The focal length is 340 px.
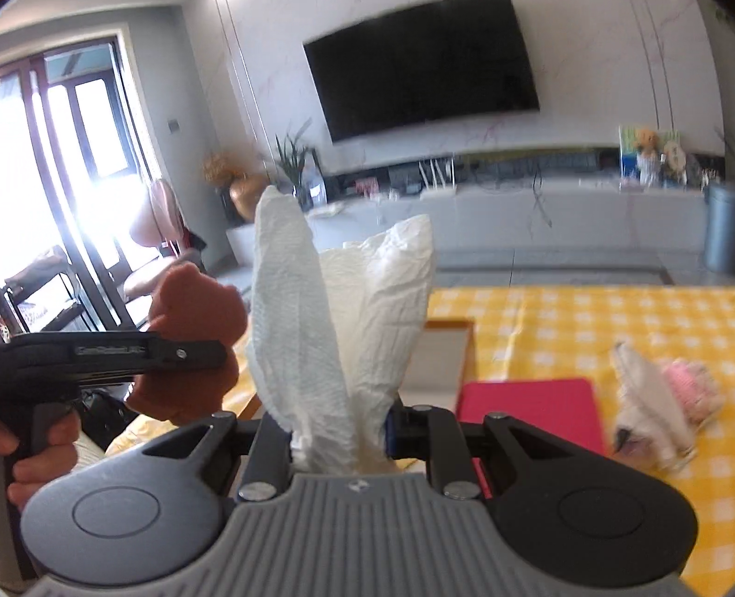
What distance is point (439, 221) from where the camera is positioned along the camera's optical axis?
1699 mm

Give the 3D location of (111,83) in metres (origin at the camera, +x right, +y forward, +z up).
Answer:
(-2.625, 2.339, 2.273)

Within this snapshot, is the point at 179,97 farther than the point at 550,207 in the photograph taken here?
Yes

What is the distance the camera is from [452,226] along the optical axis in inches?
66.36

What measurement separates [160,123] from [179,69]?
490 millimetres

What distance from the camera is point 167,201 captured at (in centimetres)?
147.5

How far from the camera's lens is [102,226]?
2631mm

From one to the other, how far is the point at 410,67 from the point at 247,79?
1184 mm

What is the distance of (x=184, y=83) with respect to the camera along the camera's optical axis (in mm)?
2008

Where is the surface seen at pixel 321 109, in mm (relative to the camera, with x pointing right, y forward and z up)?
(-269, 1862, 1138)

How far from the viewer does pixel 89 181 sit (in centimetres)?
241.5

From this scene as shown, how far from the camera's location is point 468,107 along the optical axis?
146.1cm

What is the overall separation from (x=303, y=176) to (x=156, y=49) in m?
1.619

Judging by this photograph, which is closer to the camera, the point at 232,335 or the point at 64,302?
the point at 232,335

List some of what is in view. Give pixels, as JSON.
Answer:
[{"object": "red lid", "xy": [529, 413]}, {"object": "crumpled white paper towel", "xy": [343, 321]}]

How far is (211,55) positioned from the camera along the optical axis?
6.307 feet

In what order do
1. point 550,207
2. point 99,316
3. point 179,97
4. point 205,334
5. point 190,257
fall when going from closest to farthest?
1. point 205,334
2. point 550,207
3. point 190,257
4. point 99,316
5. point 179,97

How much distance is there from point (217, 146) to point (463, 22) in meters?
1.972
